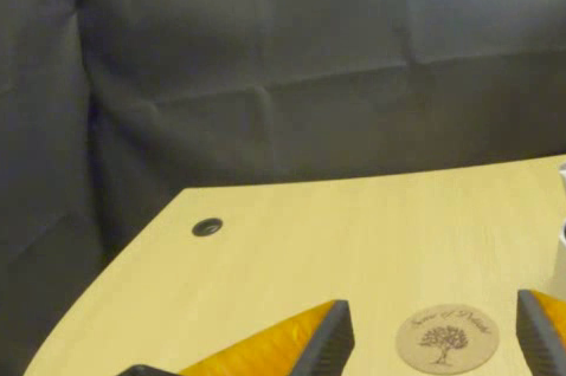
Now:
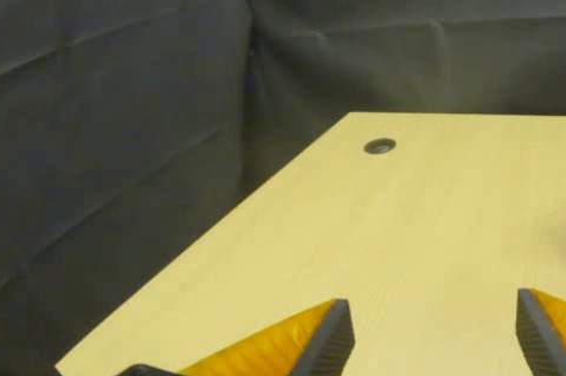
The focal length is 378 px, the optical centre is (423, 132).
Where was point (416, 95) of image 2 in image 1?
[245, 163]
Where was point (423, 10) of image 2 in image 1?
[241, 71]
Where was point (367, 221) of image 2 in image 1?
[193, 314]
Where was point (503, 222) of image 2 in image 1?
hidden
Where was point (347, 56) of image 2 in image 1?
[175, 126]
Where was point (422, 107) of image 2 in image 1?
[251, 179]
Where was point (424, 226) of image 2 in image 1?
[246, 317]
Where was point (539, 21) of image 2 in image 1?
[360, 73]
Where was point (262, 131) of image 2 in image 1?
[112, 209]
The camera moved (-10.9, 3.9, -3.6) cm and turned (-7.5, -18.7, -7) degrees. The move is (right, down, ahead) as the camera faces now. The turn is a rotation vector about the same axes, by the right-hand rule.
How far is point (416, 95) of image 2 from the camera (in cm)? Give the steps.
Match in image 1: (245, 163)
Lens distortion: too large to triangulate
Depth ≈ 89.0 cm
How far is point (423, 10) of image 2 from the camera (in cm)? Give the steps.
Match in image 1: (241, 71)
Lens distortion: too large to triangulate
Depth ≈ 81.1 cm
